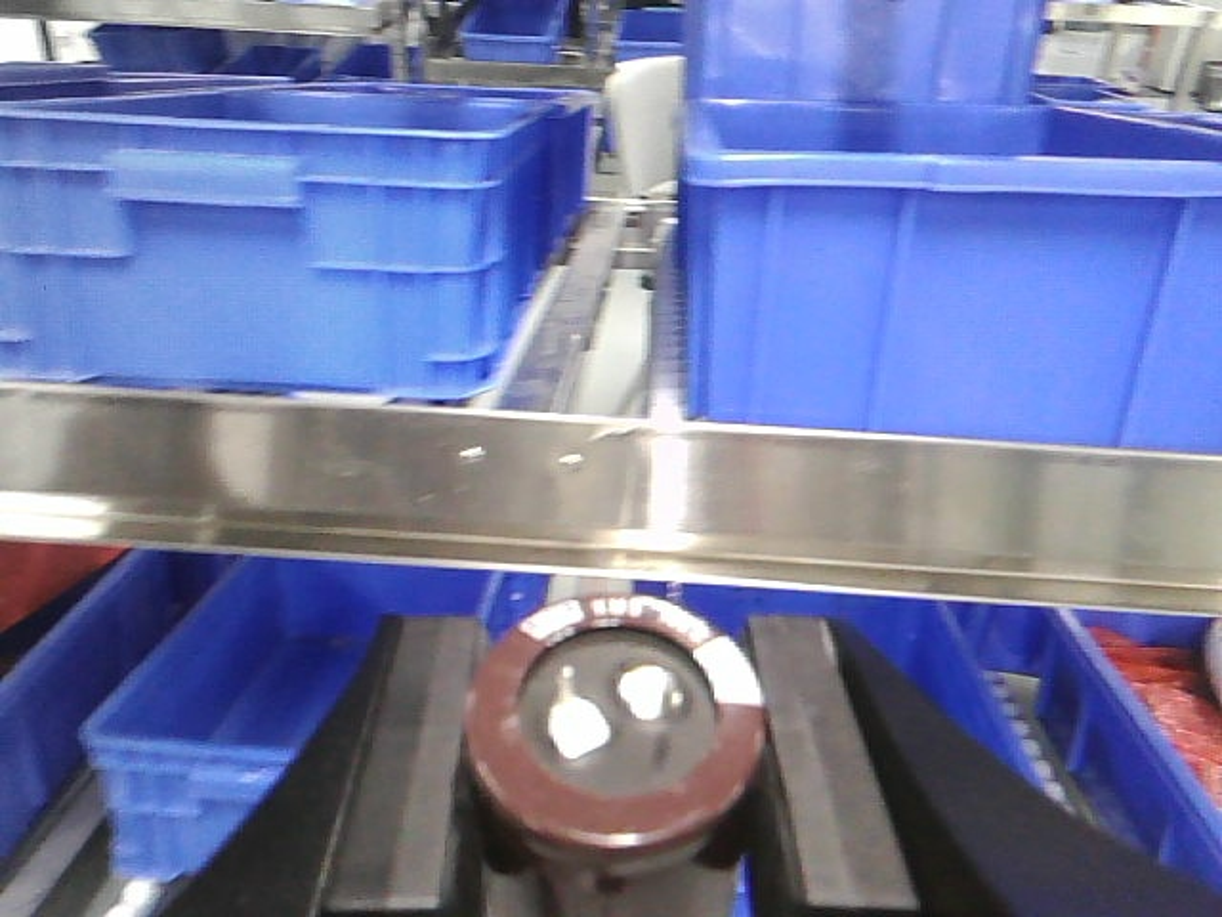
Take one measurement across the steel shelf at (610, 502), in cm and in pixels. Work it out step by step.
Real span ≈ 9.0 cm
Edge pixels: (606, 568), (616, 419)
Apparent span = √((616 − 606)² + (568 − 419)²) = 149 px
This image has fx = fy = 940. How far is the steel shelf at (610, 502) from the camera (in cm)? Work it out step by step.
Distance = focal length × real span ÷ apparent span = 940 × 9.0 ÷ 149 = 56.8 cm
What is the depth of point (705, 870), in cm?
9.2
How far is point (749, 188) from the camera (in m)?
0.486
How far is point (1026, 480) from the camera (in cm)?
52.9
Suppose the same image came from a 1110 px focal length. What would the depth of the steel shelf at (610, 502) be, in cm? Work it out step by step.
Distance = focal length × real span ÷ apparent span = 1110 × 9.0 ÷ 149 = 67.0 cm
